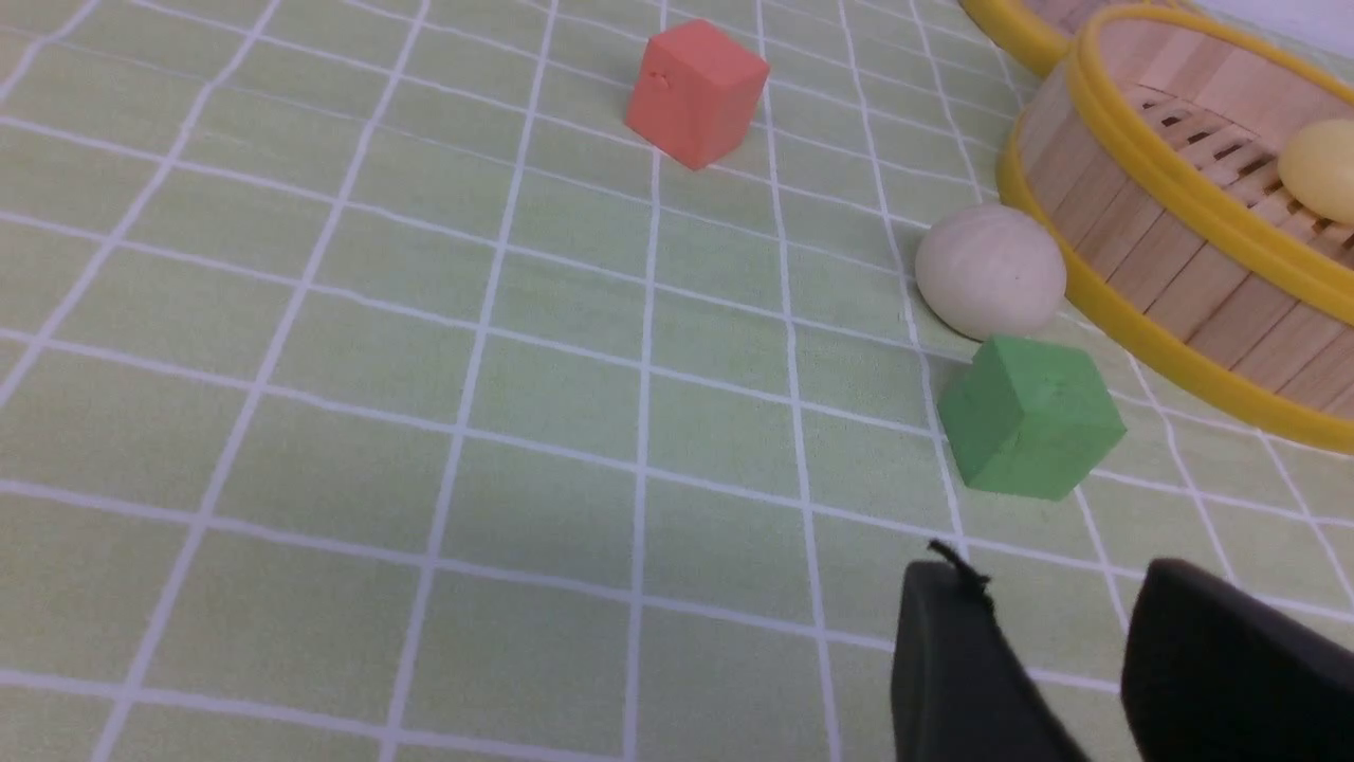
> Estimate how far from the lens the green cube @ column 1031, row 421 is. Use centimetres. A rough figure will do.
roughly 27 cm
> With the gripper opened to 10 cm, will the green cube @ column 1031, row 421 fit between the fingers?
yes
